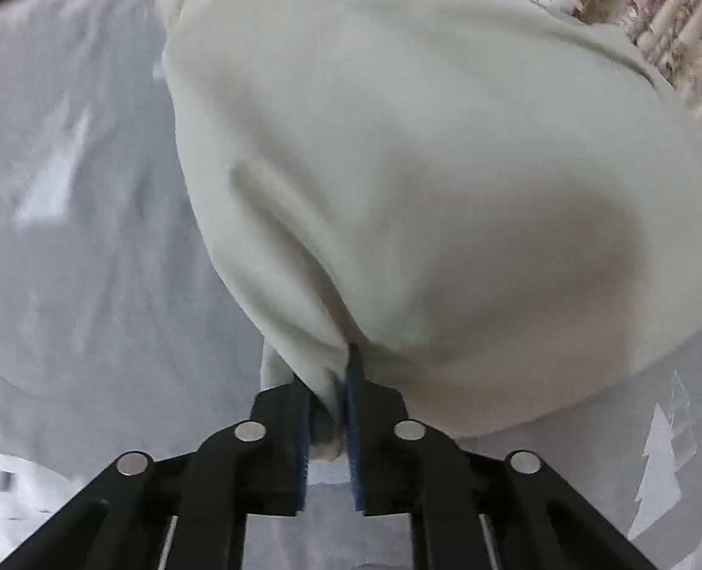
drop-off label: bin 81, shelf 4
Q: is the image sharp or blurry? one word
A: Blurry
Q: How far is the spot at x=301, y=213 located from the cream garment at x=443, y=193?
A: My estimate is 0.047 m.
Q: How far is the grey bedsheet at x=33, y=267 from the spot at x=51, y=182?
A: Just about 0.050 m.
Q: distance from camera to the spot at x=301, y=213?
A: Roughly 0.112 m.
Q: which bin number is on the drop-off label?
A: The label says bin 81.
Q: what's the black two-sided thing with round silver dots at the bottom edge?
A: It's the gripper, with its two jaws close together.
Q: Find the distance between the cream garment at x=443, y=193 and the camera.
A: The camera is 0.120 m from the cream garment at x=443, y=193.
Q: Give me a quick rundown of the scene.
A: A black gripper is pinching a pale cream or greenish cloth over a grey sheet with white tree-like shapes printed on it. Some textured beige material shows in the top right corner. The view is from above and a bit soft.
